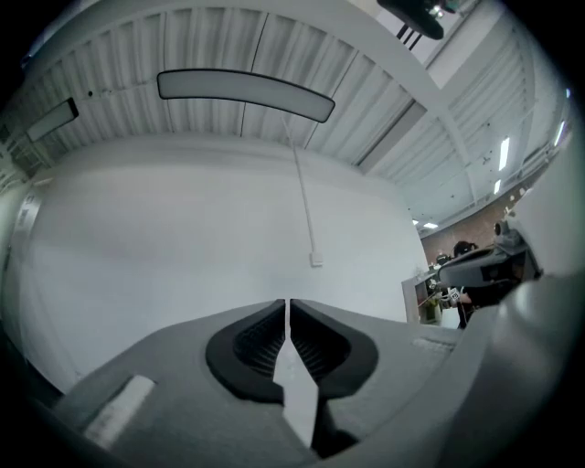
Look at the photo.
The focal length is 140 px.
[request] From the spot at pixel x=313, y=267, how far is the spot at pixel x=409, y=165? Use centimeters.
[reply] roughly 243 centimeters
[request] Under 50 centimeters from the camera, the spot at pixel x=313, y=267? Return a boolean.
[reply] false
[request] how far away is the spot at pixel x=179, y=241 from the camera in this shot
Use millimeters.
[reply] roughly 679 millimeters
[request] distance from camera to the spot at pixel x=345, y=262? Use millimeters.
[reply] roughly 1024 millimeters
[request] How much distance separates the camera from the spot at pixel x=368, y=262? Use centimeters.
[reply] roughly 111 centimeters
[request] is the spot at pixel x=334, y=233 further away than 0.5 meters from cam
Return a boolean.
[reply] true
